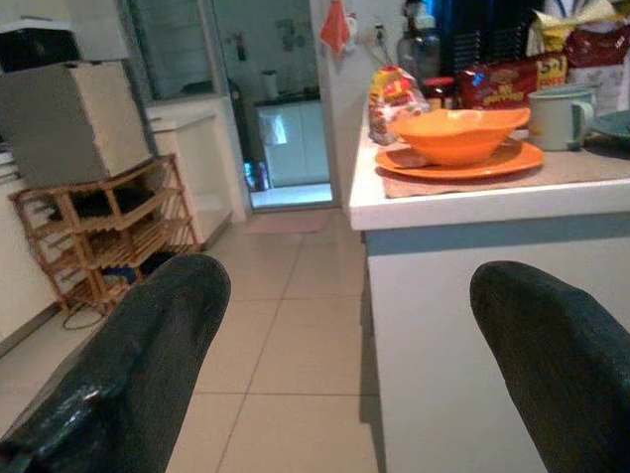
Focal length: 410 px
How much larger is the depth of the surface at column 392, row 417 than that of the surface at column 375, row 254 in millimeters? The extra depth of the surface at column 392, row 417 over the surface at column 375, row 254 is 126 mm.
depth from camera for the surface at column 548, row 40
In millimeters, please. Along the camera's viewing axis, the surface at column 548, row 40 is 777 mm out.
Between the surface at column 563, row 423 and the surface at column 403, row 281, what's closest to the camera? Between the surface at column 563, row 423 and the surface at column 403, row 281, the lens is nearest to the surface at column 563, row 423.
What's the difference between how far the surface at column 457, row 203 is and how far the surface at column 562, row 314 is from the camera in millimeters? The additional distance from the camera to the surface at column 457, row 203, beyond the surface at column 562, row 314, is 385 mm.
